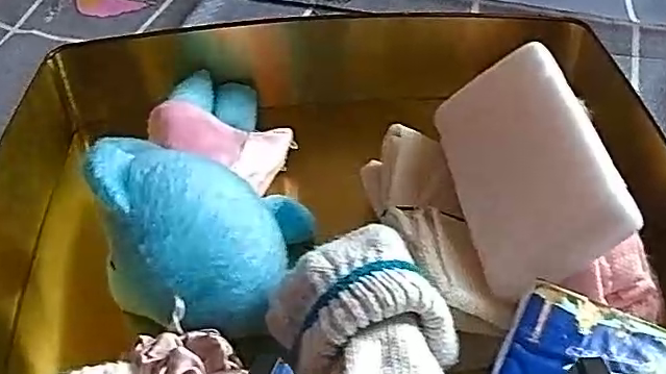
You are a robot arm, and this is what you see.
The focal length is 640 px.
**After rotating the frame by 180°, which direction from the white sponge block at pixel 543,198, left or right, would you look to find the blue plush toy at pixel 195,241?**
right

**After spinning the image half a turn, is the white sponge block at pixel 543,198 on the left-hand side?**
yes

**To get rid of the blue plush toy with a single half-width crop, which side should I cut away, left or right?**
left

